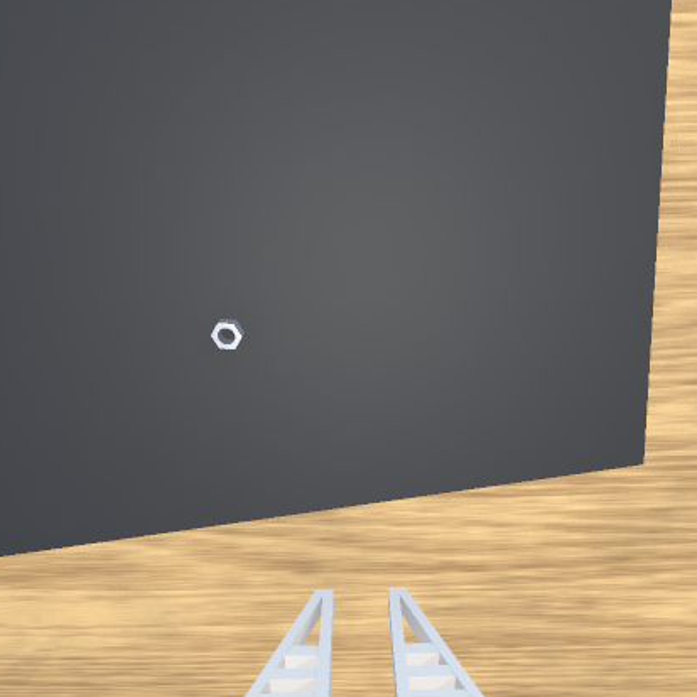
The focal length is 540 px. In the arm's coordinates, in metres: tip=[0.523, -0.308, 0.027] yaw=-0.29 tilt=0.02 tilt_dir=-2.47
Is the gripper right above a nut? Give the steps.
Nut: pixel (225, 341)
Going straight down, the gripper lands at: (360, 412)
Offset right in the image ≈ -0.049 m
Offset up in the image ≈ 0.031 m
Image right, in the arm's axes = (cos(yaw), sin(yaw)) = (cos(-0.29), sin(-0.29)) = (0.958, -0.286)
Image up, in the arm's axes = (-sin(yaw), cos(yaw)) = (0.286, 0.958)
Move = offset right * image right + offset up * image up = -0.049 * (0.958, -0.286) + 0.031 * (0.286, 0.958) = (-0.038, 0.044) m
Goal = tip + move = (0.523, -0.308) + (-0.038, 0.044) = (0.485, -0.264) m
Length of the move = sqrt((-0.038)^2 + 0.044^2) = 0.058 m
Lined up (within 0.02 m)? 0.058 >= 0.02, so no
